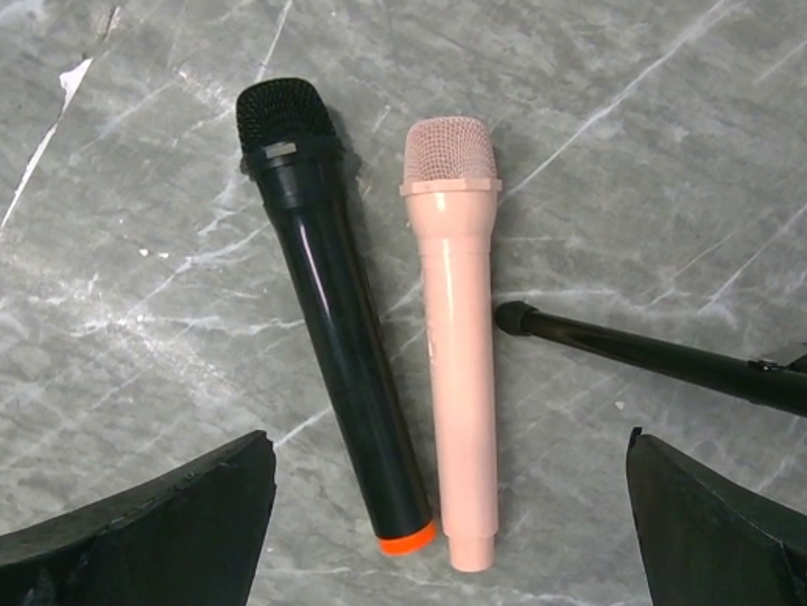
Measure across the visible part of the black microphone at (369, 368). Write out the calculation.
Actual size: about 23.9 cm
Endpoints: (264, 81), (431, 538)
Size in the image = sqrt((431 - 264)^2 + (538 - 81)^2) = 487 px
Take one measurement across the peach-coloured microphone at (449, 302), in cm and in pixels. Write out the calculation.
Actual size: about 21.4 cm
Endpoints: (447, 538), (451, 117)
Size in the image = sqrt((451 - 447)^2 + (538 - 117)^2) = 421 px
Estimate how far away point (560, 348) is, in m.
0.343
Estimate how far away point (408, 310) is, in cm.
33.6
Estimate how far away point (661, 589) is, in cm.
12.1
